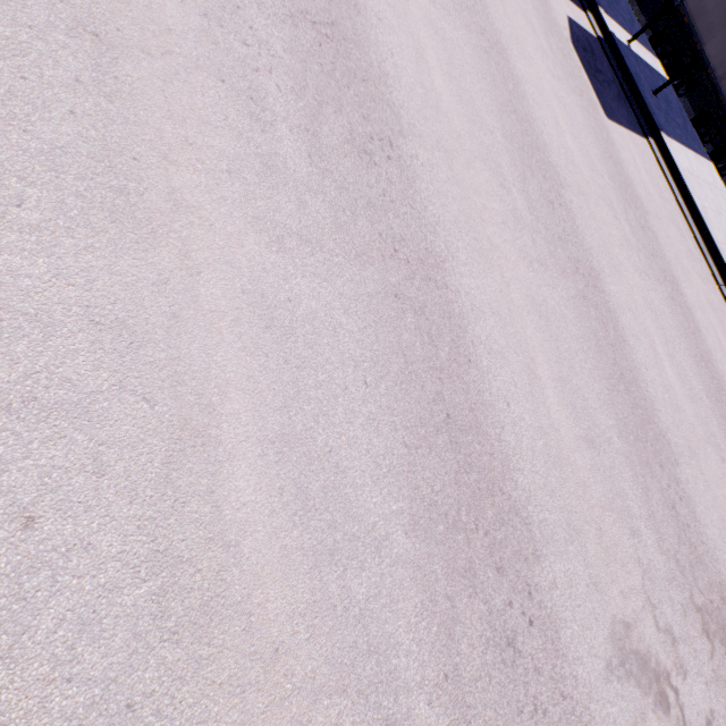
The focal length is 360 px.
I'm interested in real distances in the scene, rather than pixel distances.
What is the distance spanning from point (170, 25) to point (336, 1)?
262 centimetres

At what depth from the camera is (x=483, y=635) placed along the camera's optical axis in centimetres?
298

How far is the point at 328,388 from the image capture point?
2953mm

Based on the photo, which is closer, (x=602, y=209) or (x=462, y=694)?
(x=462, y=694)

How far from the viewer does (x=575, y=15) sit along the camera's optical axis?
11.1m

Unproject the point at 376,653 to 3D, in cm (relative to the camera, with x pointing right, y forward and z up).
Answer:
(9, 251, -201)

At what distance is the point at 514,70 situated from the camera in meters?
7.16

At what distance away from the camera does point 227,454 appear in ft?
7.95

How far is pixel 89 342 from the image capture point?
7.29 ft

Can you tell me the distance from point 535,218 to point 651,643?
5653mm

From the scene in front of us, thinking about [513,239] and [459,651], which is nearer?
[459,651]

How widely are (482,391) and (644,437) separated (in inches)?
130

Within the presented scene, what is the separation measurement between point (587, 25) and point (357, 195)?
45.2ft

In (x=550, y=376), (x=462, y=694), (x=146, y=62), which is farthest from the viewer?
(x=550, y=376)

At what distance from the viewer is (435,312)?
387 cm

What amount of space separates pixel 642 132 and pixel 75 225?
14637 mm

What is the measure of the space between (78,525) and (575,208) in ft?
26.4

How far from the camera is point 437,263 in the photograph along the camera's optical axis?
4137mm

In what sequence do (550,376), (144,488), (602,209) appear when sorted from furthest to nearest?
(602,209) → (550,376) → (144,488)

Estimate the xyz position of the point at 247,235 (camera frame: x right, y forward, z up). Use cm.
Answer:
(-95, 301, 106)

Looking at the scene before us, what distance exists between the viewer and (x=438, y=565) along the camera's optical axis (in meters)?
2.97

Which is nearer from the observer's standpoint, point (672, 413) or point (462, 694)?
point (462, 694)

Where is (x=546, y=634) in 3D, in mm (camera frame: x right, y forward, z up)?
(1669, 3307, -2475)
